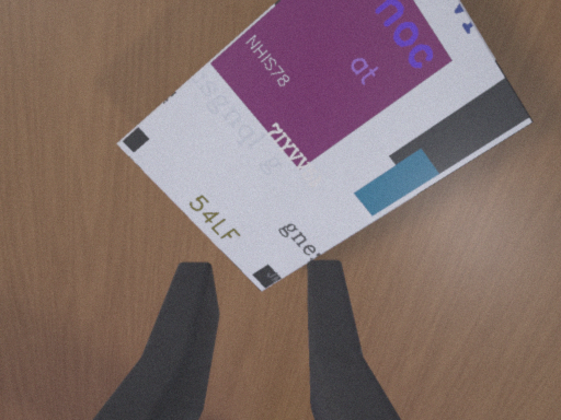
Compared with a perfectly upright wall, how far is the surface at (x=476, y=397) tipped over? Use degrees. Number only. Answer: 90
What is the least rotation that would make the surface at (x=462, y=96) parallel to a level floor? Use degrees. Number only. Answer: 0
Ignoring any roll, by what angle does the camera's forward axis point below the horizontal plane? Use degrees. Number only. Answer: 62
